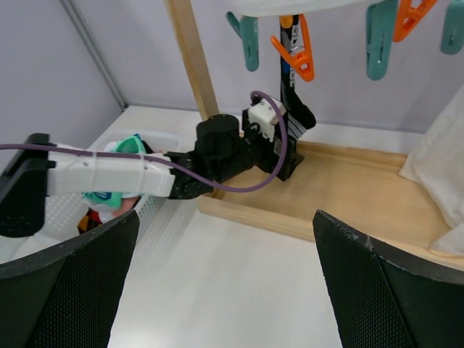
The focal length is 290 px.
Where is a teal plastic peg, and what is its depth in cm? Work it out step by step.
Position in the image: (380, 14)
Endpoints: (366, 37), (391, 41)
Apparent span = sqrt((391 - 366)^2 + (41 - 37)^2) = 25 px
Physical span ≈ 1.9 cm
Depth = focal length * physical span / apparent span = 290 * 1.9 / 25 = 22.0 cm
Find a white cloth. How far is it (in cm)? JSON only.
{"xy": [433, 164], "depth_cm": 54.2}
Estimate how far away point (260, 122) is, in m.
0.516
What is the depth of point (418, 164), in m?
0.567
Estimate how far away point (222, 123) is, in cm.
46.4
